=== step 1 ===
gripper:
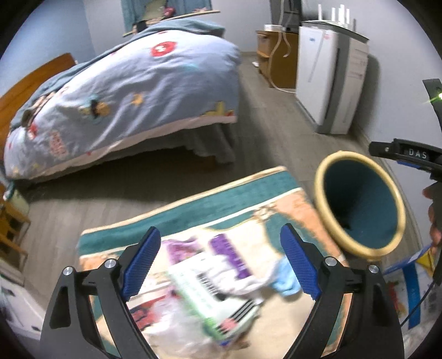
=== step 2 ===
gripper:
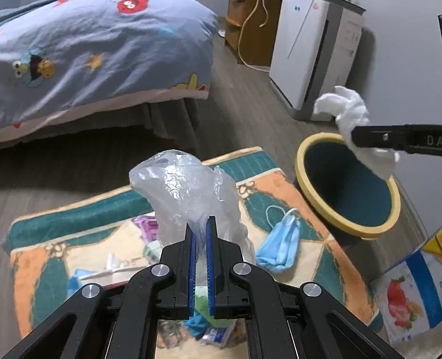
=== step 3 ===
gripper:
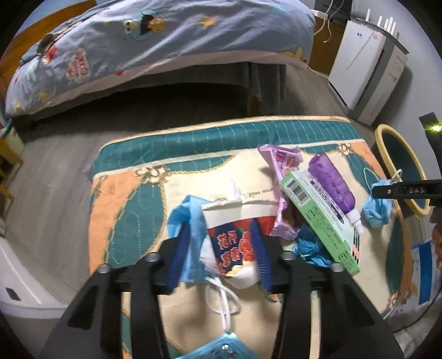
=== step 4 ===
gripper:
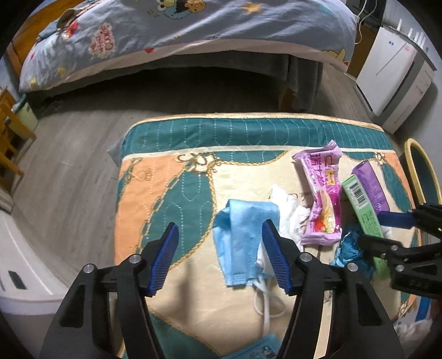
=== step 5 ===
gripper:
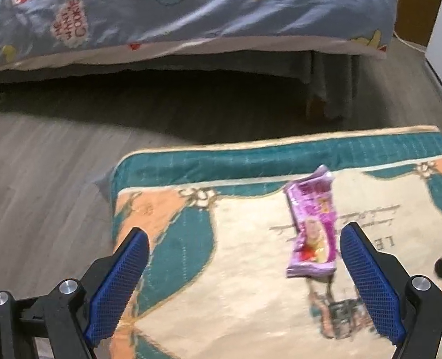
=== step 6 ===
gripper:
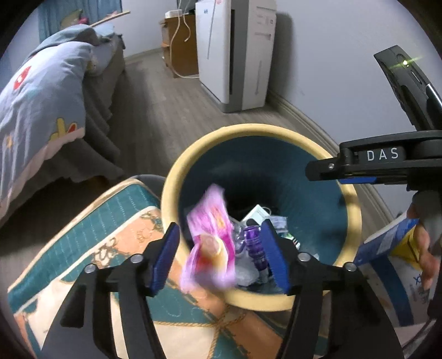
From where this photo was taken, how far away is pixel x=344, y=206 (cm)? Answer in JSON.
{"result_cm": 19.7}

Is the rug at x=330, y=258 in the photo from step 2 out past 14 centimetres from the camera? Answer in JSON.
{"result": true}

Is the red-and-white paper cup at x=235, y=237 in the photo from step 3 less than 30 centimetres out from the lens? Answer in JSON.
{"result": true}

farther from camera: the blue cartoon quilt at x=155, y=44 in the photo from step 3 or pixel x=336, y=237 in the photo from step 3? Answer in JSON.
{"result": "blue cartoon quilt at x=155, y=44 in the photo from step 3"}

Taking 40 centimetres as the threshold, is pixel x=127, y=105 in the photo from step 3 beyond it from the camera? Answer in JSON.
{"result": true}

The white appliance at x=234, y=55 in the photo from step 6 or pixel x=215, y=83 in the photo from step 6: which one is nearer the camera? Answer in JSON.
{"result": "white appliance at x=234, y=55 in the photo from step 6"}

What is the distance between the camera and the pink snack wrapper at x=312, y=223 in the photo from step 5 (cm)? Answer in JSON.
{"result_cm": 27.6}

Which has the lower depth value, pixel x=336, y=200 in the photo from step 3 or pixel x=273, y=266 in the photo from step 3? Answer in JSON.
{"result": "pixel x=273, y=266 in the photo from step 3"}

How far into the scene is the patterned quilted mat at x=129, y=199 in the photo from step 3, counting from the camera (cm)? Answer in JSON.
{"result_cm": 19.4}

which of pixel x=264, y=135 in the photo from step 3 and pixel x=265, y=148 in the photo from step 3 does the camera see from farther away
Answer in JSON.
{"result": "pixel x=264, y=135 in the photo from step 3"}

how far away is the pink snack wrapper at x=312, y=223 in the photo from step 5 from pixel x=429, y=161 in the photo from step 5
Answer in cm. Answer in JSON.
{"result_cm": 23.6}

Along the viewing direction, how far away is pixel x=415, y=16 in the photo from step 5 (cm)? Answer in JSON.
{"result_cm": 96.1}

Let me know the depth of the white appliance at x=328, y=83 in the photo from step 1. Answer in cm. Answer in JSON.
{"result_cm": 56.8}

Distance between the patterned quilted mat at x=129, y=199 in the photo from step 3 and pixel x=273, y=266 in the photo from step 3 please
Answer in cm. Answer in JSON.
{"result_cm": 18.7}

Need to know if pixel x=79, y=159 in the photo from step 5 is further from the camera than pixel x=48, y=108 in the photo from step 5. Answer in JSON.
{"result": false}

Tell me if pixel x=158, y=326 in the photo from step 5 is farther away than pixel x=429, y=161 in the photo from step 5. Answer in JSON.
{"result": false}

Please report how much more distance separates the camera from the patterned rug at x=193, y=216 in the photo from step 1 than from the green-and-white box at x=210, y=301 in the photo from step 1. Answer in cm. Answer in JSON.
{"result_cm": 12.7}

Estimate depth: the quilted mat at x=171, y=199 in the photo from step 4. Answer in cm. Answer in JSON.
{"result_cm": 17.8}

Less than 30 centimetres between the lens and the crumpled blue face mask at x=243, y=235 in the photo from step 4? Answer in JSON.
{"result": true}

